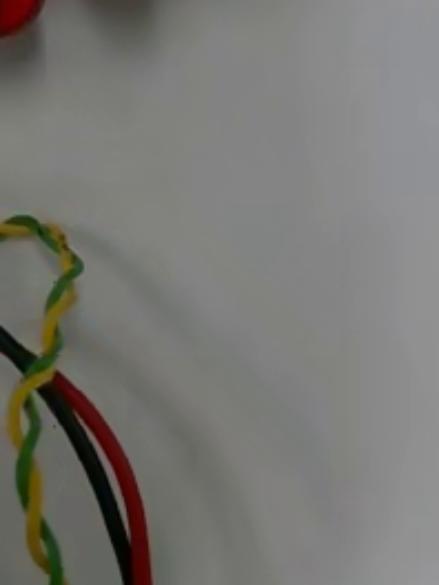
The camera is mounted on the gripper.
Q1. Quick one: depth of point (222, 490)?
(A) 11 cm
(B) 22 cm
A1. A

Q2. Is point (32, 87) nearer than 6.5 cm to the camera or not?
(A) No
(B) Yes
A2. A

Q3. Point (318, 566) is how far from the camera?
(A) 5 cm
(B) 3 cm
(C) 11 cm
(D) 1 cm
A3. C

Q4. Depth reading at point (364, 105)?
(A) 45 cm
(B) 10 cm
(C) 21 cm
A4. B

